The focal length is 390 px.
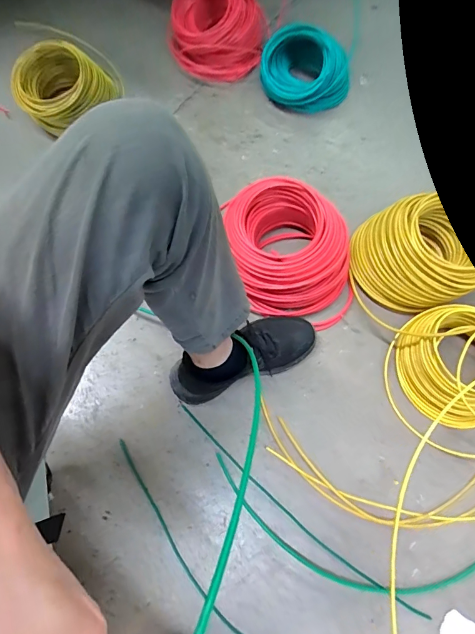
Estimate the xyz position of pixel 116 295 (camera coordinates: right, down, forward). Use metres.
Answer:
(-0.100, -0.018, 0.322)

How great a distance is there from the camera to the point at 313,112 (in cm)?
101.2

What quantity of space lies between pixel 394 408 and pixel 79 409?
577 millimetres

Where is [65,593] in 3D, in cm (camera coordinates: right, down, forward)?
(-9.5, 15.2, 21.4)

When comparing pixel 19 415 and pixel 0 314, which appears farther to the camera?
pixel 19 415

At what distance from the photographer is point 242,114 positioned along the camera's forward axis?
96.4 centimetres

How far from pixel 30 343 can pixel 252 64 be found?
1.014m

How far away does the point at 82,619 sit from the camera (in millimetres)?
212

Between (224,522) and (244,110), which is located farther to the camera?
(244,110)

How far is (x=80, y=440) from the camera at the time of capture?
68.8 centimetres

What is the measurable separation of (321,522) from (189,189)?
61.1 cm

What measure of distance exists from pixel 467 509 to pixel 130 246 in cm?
73.2

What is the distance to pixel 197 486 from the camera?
680 mm

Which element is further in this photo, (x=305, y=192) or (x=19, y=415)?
(x=305, y=192)

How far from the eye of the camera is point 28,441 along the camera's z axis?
34.7 cm

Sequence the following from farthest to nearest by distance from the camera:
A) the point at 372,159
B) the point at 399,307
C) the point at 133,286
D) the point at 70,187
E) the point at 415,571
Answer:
the point at 372,159 > the point at 399,307 > the point at 415,571 > the point at 133,286 > the point at 70,187

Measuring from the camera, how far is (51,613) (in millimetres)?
203

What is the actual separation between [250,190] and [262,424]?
445 millimetres

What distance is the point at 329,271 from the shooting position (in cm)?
73.2

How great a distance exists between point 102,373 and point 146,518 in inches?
10.41

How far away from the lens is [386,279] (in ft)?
2.544

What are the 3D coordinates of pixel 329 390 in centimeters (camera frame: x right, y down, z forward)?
(17.6, 14.1, 75.0)

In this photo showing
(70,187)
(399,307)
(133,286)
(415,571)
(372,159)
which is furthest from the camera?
(372,159)
